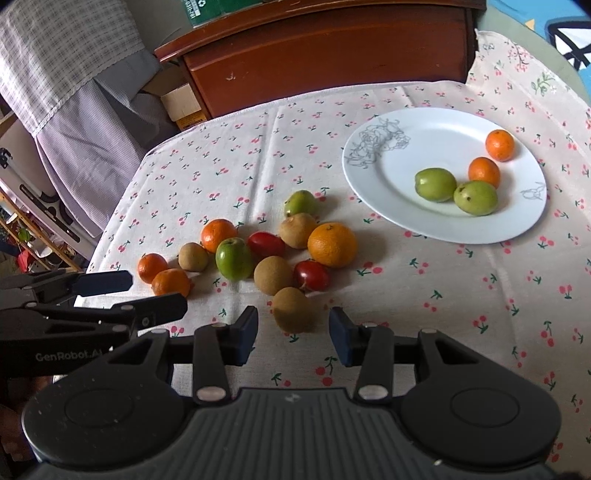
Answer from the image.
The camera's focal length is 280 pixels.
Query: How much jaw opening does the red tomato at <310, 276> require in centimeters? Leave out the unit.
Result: 2.3
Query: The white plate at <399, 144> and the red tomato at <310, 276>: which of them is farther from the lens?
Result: white plate
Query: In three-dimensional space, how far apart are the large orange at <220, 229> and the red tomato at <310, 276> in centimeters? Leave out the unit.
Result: 8.9
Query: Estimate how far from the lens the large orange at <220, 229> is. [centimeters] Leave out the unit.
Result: 22.2
